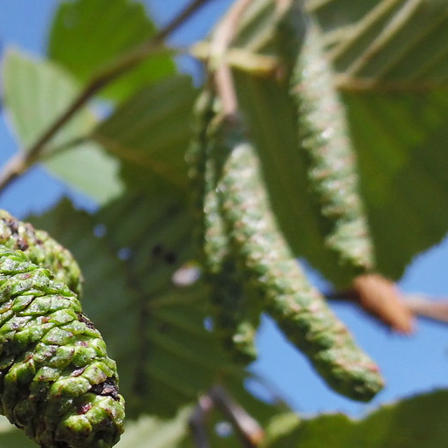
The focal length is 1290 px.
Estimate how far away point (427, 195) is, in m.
0.133
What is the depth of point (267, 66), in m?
0.129
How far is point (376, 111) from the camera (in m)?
0.133
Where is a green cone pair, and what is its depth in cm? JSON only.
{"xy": [23, 330], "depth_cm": 7.5}
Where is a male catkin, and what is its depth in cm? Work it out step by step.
Pixel: (327, 146)
Edge pixels: (294, 5), (358, 274)
Size in the image = √((358 − 294)² + (274 − 5)²) = 277 px
Real size ≈ 2.2 cm
Distance = focal length × real size / size in the image = 1290 × 2.2 / 277 = 10.2 cm
